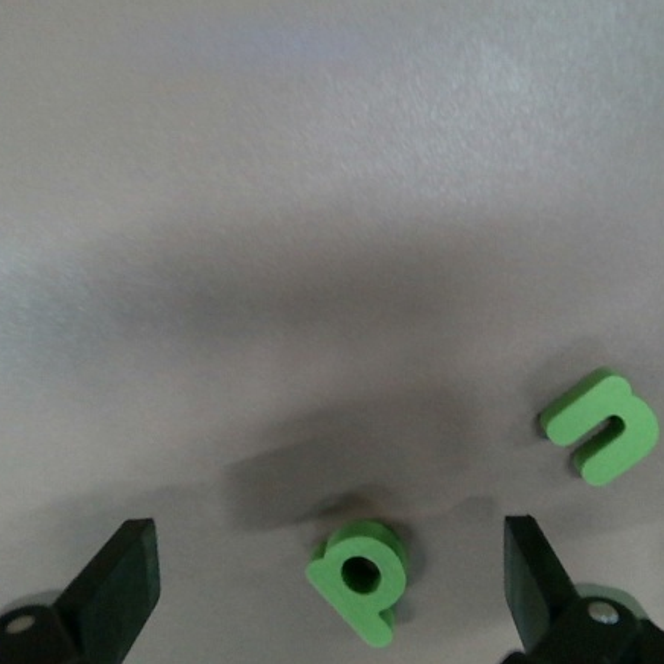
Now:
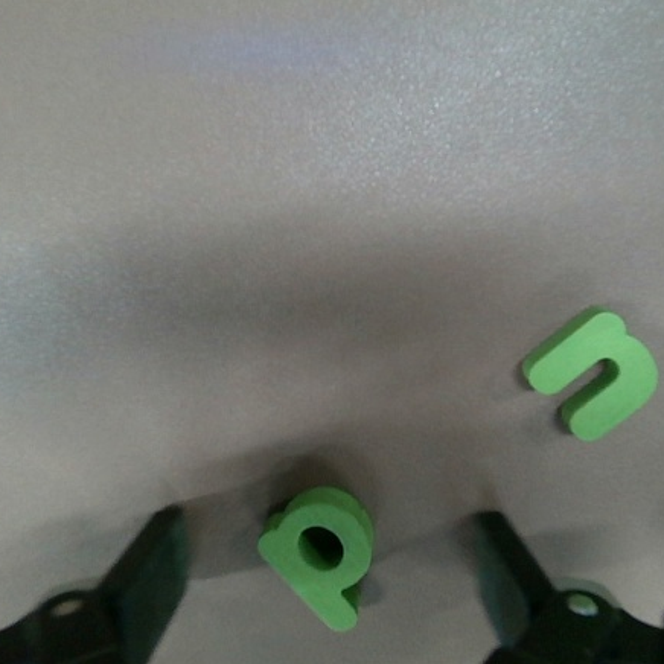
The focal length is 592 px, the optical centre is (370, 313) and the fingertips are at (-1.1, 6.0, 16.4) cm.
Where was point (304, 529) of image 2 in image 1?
[347, 558]
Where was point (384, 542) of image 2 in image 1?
[416, 568]
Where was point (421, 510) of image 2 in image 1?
[449, 540]
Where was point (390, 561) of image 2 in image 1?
[421, 584]
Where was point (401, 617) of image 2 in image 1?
[431, 635]
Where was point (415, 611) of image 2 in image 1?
[443, 629]
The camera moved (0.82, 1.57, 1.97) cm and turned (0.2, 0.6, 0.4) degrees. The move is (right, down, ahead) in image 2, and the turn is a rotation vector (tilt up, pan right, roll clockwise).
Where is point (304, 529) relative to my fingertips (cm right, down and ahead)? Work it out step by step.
Match in image 1: (347, 558)
Lens distortion: small
With the camera's turn undone = (347, 558) rotated by (-0.2, -0.6, -0.4) degrees = (342, 561)
Disparity in x = 342 - 304 = 38 px
Pixels from centre = 342 - 370 = -28 px
Depth = (focal length * move right - pixels from centre * move ahead) / disparity = (592 * 0.82 - (-28) * 1.97) / 38 = (485.44 - (-55.16)) / 38 = 540.6 / 38 = 14.2 cm
Right of the camera = (x - centre x) * depth / focal length = (304 - 370) * 14.2 / 592 = -1.6 cm
Down from the camera = (y - centre y) * depth / focal length = (529 - 313) * 14.2 / 592 = 5.2 cm
Offset = (right, down, depth) - fingertips = (-1.6, 5.2, 14.2) - (-1.1, 6.0, 16.4) = (-0.5, -0.8, -2.2) cm
Between the fingers? maybe
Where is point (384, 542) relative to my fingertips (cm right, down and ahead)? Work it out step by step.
Match in image 1: (416, 568)
Lens distortion: small
With the camera's turn undone = (416, 568) rotated by (-0.2, -0.6, -0.4) degrees = (412, 570)
Disparity in x = 412 - 384 = 28 px
Pixels from centre = 412 - 370 = 42 px
Depth = (focal length * move right - pixels from centre * move ahead) / disparity = (592 * 0.82 - 42 * 1.97) / 28 = (485.44 - 82.74) / 28 = 402.7 / 28 = 14.4 cm
Right of the camera = (x - centre x) * depth / focal length = (384 - 370) * 14.4 / 592 = 0.3 cm
Down from the camera = (y - centre y) * depth / focal length = (542 - 313) * 14.4 / 592 = 5.6 cm
Offset = (right, down, depth) - fingertips = (0.3, 5.6, 14.4) - (-1.1, 6.0, 16.4) = (1.4, -0.4, -2.0) cm
Between the fingers? yes
